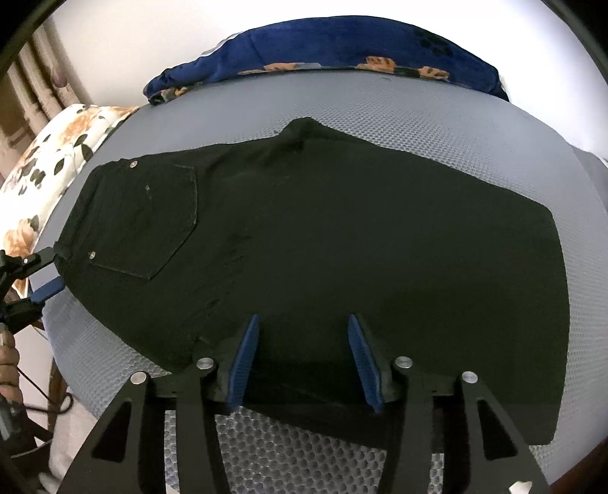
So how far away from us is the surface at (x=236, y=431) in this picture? 10.5 cm
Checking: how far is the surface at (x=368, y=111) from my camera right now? 24.1 cm
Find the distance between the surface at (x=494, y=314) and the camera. 10.6 cm
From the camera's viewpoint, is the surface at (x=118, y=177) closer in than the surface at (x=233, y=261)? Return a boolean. false
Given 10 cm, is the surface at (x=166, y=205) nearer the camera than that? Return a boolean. false
